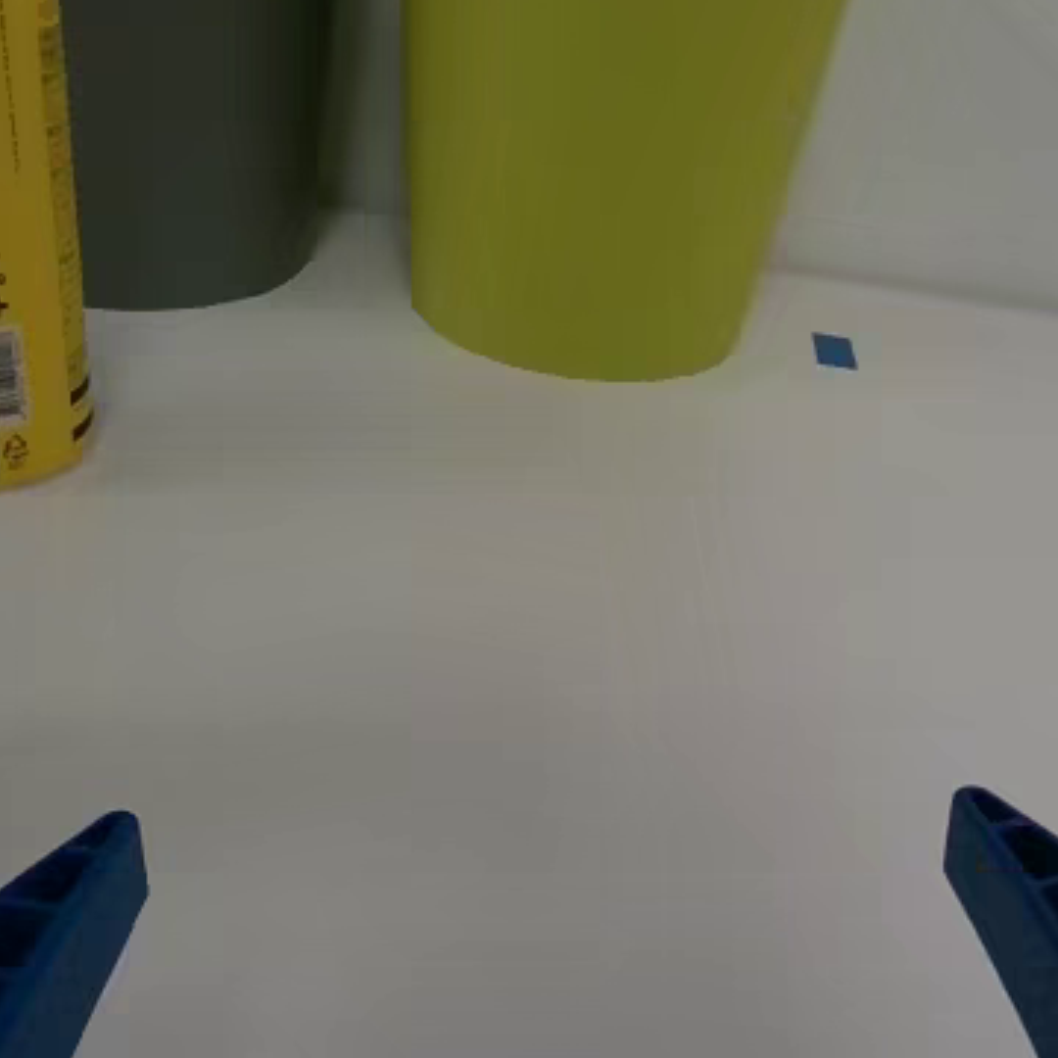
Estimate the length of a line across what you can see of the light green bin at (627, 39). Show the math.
Physical size ~ 16.6 cm
Edges: (405, 30), (817, 94)
Apparent size = sqrt((817 - 405)**2 + (94 - 30)**2) = 417 px
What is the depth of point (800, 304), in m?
0.602
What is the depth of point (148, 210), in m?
0.472
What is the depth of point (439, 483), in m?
0.404
